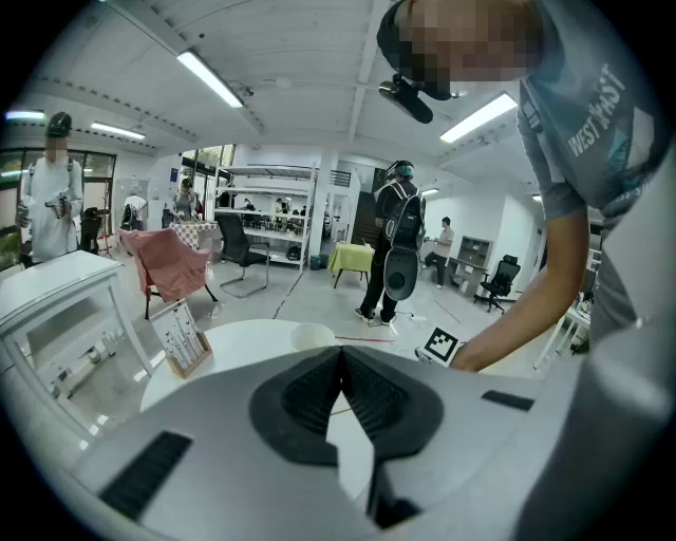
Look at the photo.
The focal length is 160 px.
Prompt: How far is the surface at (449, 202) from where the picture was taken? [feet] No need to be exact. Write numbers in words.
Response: Fourteen feet.

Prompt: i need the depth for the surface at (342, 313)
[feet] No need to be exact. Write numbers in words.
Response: Six feet.

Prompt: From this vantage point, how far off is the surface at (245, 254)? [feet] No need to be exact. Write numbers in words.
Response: Five feet.

